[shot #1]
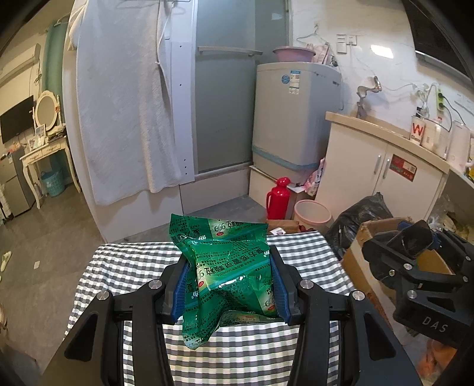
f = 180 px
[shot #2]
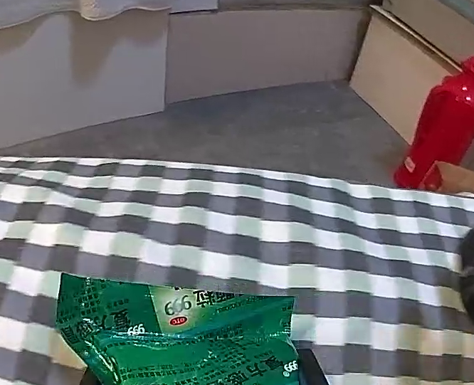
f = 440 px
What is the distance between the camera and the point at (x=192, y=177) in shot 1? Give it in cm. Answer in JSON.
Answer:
{"answer_cm": 122.5}
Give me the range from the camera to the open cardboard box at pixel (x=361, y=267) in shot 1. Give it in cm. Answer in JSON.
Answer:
{"answer_cm": 28.6}
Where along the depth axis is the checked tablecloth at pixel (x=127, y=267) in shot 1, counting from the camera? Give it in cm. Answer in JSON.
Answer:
{"answer_cm": 33.0}
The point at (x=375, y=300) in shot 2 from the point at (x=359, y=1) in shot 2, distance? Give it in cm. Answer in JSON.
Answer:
{"answer_cm": 115.6}
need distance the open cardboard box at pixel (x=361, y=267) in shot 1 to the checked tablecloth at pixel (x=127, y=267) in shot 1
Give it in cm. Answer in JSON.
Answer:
{"answer_cm": 49.0}
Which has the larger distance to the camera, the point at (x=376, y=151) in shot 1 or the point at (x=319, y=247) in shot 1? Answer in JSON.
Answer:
{"answer": "point at (x=376, y=151) in shot 1"}
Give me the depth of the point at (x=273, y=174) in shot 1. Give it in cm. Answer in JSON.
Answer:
{"answer_cm": 122.2}
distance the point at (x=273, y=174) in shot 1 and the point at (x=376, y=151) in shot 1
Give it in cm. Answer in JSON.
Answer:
{"answer_cm": 70.8}
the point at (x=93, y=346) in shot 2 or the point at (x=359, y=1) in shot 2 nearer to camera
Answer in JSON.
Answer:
{"answer": "point at (x=93, y=346) in shot 2"}
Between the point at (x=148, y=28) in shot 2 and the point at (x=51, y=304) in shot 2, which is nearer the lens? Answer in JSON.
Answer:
{"answer": "point at (x=51, y=304) in shot 2"}
